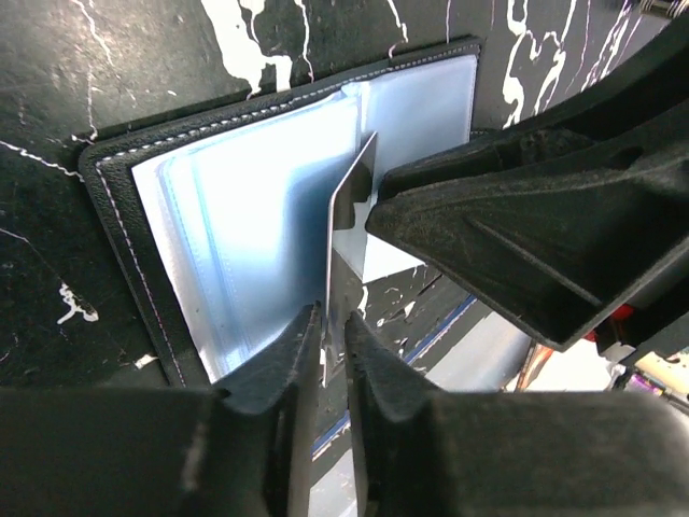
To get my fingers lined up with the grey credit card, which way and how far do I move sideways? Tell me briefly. It comes to 0.7 centimetres to the right.
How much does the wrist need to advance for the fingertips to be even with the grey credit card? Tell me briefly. That'd be 3.6 centimetres.
